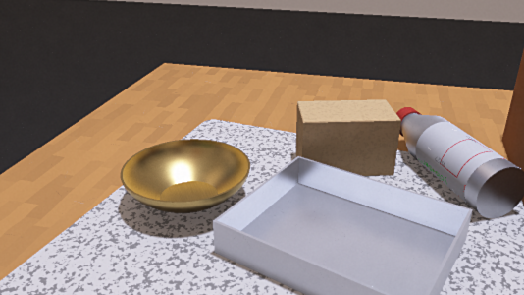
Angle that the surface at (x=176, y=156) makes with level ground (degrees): 48°
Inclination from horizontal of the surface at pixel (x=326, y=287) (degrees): 90°
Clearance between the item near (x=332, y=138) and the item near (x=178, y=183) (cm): 5cm
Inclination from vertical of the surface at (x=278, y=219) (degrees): 90°
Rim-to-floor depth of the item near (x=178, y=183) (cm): 3cm
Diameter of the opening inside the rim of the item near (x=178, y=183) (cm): 10cm
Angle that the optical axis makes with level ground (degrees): 27°
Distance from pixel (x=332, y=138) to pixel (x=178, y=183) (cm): 15cm
